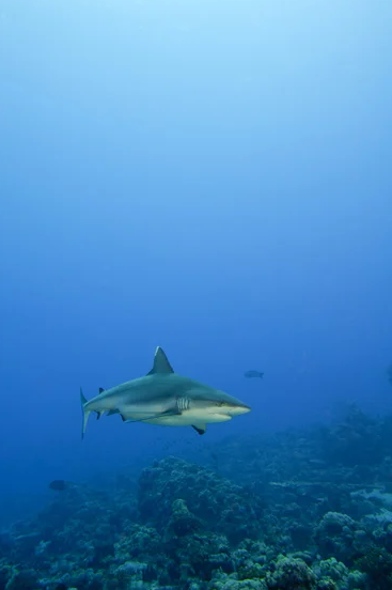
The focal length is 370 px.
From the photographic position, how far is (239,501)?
41.0 ft

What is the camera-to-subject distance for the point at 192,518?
1019cm

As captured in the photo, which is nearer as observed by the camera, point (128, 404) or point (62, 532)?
point (128, 404)

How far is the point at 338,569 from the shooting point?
279 inches

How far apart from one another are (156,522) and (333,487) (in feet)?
25.9

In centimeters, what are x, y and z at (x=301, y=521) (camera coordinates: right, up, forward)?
(375, -817, 1314)

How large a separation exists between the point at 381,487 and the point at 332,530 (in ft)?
31.7

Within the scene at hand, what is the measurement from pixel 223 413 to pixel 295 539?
777cm

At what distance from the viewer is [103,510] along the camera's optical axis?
65.1ft

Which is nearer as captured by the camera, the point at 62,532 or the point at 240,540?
the point at 240,540

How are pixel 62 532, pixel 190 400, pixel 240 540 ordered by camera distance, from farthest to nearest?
1. pixel 62 532
2. pixel 240 540
3. pixel 190 400

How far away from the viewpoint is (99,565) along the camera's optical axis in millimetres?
10826

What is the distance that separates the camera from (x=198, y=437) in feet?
179

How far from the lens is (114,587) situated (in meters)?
9.22

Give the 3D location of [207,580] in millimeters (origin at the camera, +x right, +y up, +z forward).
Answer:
(254, -6387, 8107)

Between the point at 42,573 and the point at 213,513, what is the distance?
5967 mm

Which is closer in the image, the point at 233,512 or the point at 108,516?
the point at 233,512

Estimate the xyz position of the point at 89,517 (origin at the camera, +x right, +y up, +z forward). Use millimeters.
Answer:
(-5426, -11491, 18595)

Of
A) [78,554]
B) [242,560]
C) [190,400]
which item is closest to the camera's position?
[190,400]

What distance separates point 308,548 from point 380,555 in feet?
14.5

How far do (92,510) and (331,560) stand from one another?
16.2 m

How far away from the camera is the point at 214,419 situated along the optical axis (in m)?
6.25

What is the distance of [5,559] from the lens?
50.3 feet
